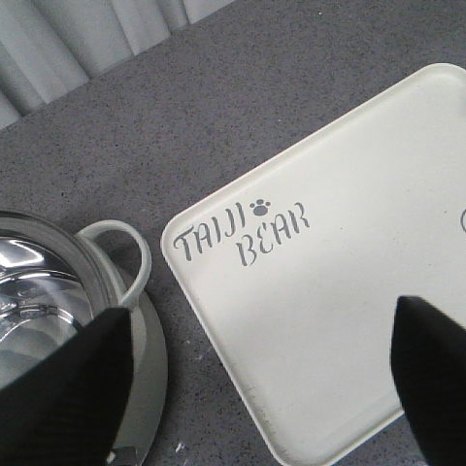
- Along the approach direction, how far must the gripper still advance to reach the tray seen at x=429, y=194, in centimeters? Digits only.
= 34.3
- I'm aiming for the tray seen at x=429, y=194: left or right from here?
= right
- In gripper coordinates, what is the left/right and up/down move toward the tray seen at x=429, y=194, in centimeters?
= right 17.2 and down 8.7
